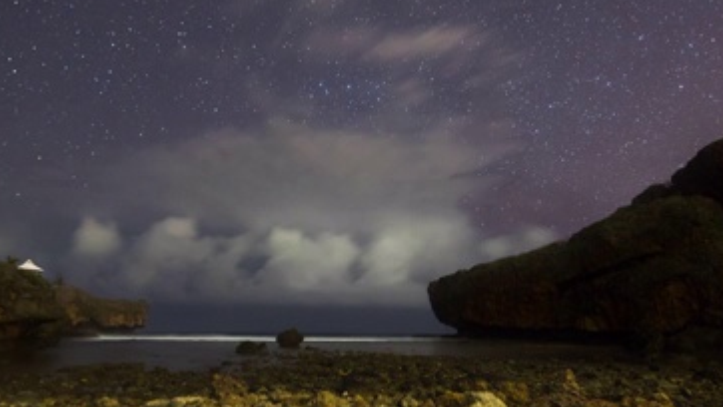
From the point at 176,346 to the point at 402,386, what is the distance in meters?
25.3

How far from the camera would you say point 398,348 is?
4289 centimetres

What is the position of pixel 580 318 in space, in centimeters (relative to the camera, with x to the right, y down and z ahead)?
(1209, 637, 4142)

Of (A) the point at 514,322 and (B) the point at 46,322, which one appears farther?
(A) the point at 514,322

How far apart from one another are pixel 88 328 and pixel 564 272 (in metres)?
40.1

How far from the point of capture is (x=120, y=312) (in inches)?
2566

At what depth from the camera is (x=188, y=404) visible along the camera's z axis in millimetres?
16906

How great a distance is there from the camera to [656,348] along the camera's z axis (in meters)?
33.8

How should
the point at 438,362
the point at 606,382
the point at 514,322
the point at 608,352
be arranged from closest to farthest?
1. the point at 606,382
2. the point at 438,362
3. the point at 608,352
4. the point at 514,322

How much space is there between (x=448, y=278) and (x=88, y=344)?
86.2 feet

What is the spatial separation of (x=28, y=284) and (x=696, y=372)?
2975 centimetres

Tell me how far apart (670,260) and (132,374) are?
2812cm

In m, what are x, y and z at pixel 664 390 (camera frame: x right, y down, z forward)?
(8.65, 5.37, 21.85)

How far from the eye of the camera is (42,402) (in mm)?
17097

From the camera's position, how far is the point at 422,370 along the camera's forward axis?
26.8 meters

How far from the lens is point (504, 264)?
4857cm

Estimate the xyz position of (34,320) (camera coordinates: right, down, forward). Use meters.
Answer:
(-16.57, 5.96, 33.12)

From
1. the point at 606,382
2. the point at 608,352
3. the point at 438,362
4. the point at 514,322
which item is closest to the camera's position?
the point at 606,382

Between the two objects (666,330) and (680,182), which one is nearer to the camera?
(666,330)

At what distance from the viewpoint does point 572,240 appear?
146 feet

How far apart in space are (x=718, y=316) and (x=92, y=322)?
48.2 meters

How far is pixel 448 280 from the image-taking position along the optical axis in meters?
52.8

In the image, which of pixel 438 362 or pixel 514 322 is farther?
pixel 514 322
